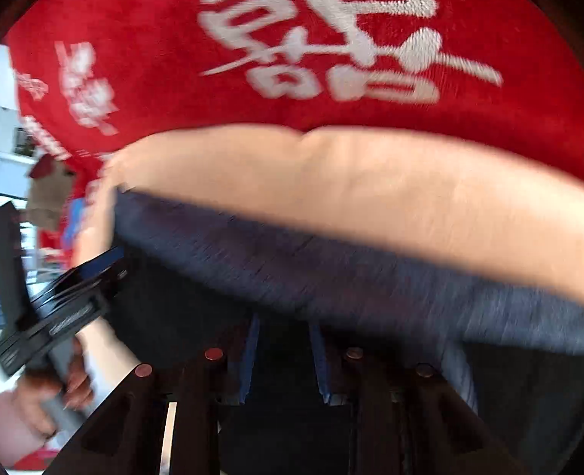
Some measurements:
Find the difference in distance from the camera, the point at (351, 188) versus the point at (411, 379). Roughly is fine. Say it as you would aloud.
ten centimetres
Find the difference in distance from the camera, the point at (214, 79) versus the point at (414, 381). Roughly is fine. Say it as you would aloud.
ten centimetres
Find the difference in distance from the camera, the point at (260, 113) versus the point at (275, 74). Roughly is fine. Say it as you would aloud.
five centimetres
